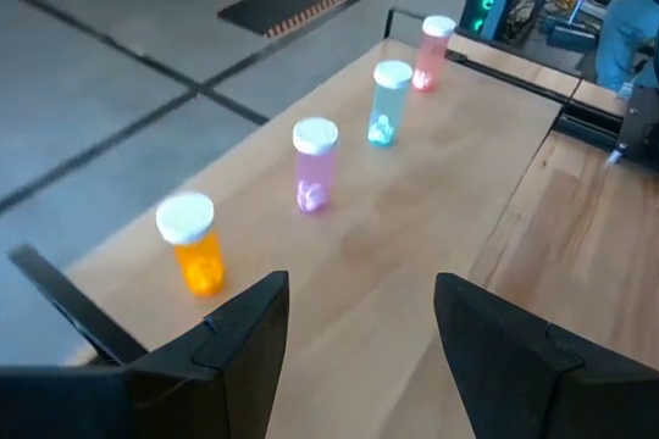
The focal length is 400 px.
Would moving the gripper rightward in the image take it from the orange bottle located at (186, 211) toward the pink bottle located at (315, 132)?
A. yes
B. no
A.
If you walked around to the far side and faced the camera, would the orange bottle located at (186, 211) be on your left or right relative to the pink bottle located at (315, 132)?
A. left
B. right
B.
